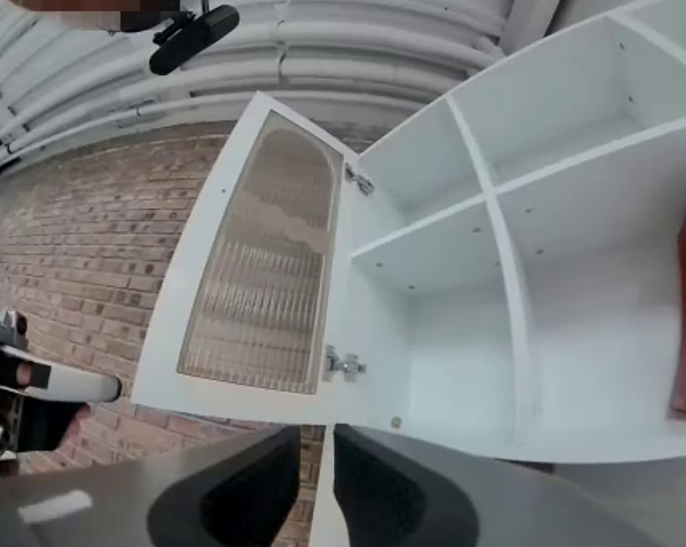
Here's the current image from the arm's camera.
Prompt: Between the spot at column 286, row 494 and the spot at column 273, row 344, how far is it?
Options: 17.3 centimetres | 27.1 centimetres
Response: 27.1 centimetres

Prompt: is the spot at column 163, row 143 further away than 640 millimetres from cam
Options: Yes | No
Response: Yes

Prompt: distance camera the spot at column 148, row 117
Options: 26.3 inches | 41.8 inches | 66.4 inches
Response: 41.8 inches

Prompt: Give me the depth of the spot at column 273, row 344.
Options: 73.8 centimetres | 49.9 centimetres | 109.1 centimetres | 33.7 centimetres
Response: 33.7 centimetres

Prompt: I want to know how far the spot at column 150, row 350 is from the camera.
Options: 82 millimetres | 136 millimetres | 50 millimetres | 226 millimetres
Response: 226 millimetres

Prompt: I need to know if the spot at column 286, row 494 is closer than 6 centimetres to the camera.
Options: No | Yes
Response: No

